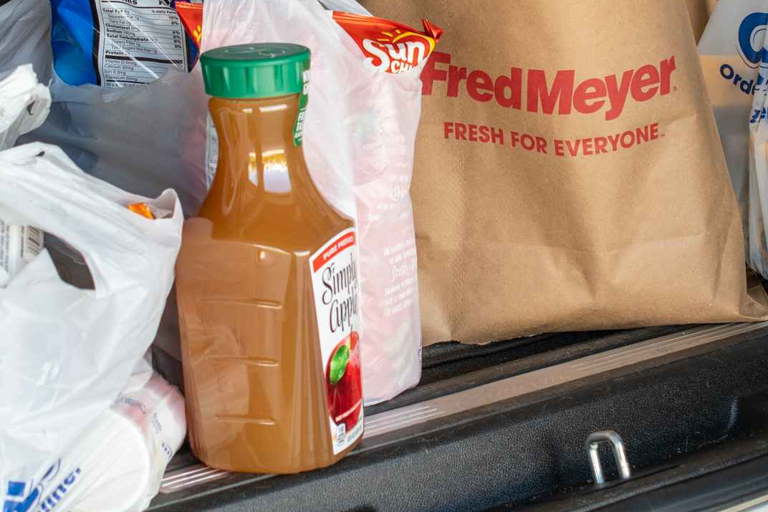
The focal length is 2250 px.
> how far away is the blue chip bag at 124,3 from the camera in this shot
5.8 feet
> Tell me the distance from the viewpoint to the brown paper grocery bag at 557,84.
5.7 feet
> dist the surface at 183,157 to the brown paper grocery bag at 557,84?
1.0 feet
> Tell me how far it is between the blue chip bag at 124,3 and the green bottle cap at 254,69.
0.9 feet
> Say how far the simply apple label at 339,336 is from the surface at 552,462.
0.8 feet
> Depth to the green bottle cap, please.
5.0 feet
